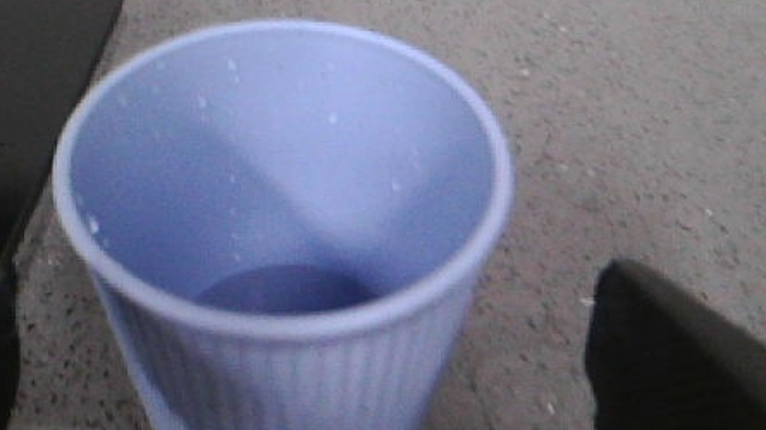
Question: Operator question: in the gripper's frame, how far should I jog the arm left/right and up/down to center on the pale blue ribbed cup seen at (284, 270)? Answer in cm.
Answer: Go 0.9 centimeters to the left and 4.8 centimeters down.

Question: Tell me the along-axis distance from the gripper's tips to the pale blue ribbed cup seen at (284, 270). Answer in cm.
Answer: Close to 9.0 centimeters.

